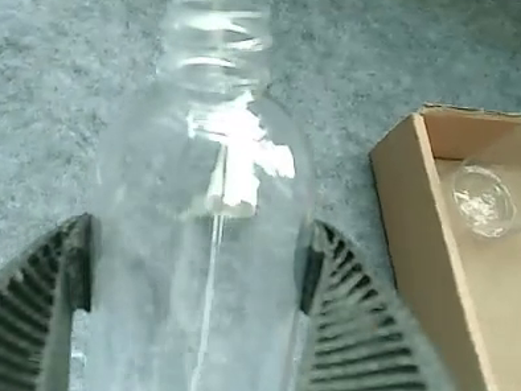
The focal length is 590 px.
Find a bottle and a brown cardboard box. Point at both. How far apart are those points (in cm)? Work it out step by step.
Bottle: pixel (206, 180), depth: about 10.7 cm
Brown cardboard box: pixel (493, 301), depth: about 27.3 cm
Offset in the image plane: about 15.5 cm
Depth offset = 27.3 - 10.7 = 16.6 cm
Total distance = sqrt(offset in the image plane^2 + depth offset^2) = sqrt(15.5^2 + 16.6^2) = 22.7 cm
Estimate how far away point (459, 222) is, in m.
0.286
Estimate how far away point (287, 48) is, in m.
0.313
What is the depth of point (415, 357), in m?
0.086
